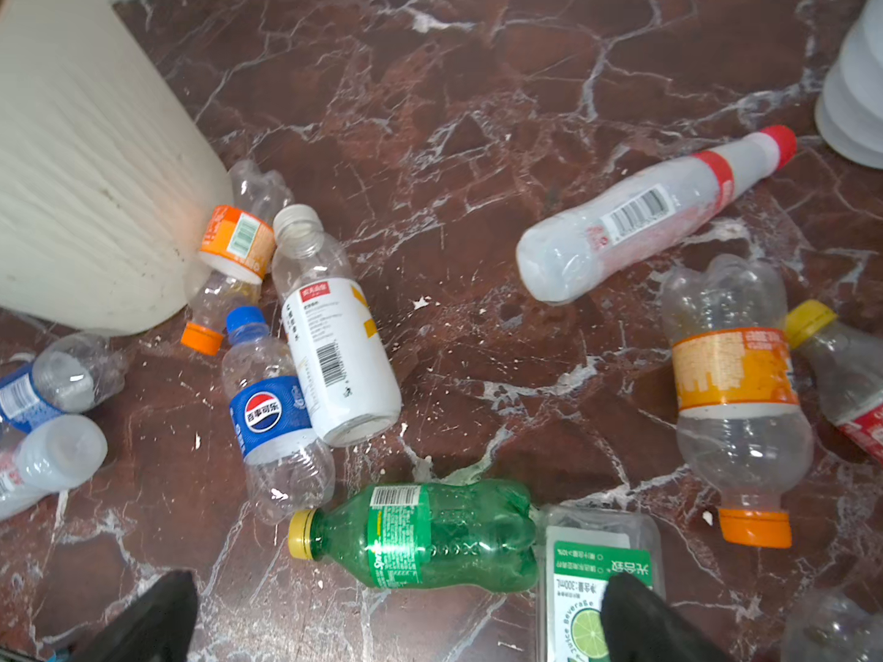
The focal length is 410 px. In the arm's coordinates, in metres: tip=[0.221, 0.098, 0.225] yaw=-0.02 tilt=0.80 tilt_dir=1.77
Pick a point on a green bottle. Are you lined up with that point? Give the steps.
Green bottle: pixel (431, 534)
Where the gripper would land if lowered vertically: (456, 532)
Gap right in the picture ≈ -0.016 m
Gap up in the picture ≈ -0.001 m
Picture right, in the arm's axes = (cos(yaw), sin(yaw)) = (cos(-0.02), sin(-0.02)) = (1.000, -0.020)
Picture up, in the arm's axes = (-sin(yaw), cos(yaw)) = (0.020, 1.000)
Move = gap right × picture right + gap up × picture up = -0.016 × (1.000, -0.020) + (-0.001) × (0.020, 1.000) = (-0.016, -0.001) m
New position = tip + move = (0.221, 0.098) + (-0.016, -0.001) = (0.205, 0.097) m
Length of the move = √((-0.016)² + (-0.001)²) = 0.016 m
Lined up (within 0.02 m)? 0.016 < 0.02, so yes
